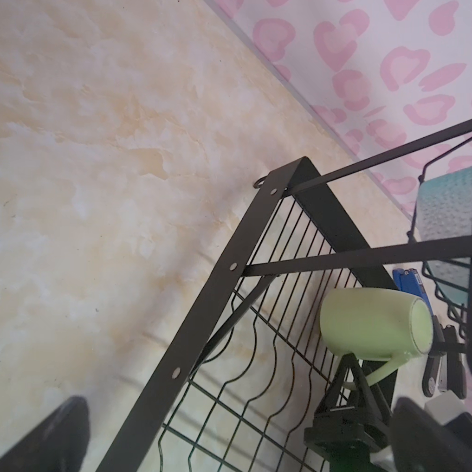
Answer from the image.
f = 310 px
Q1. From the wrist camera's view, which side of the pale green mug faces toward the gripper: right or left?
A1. left

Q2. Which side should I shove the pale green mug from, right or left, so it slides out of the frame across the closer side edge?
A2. left

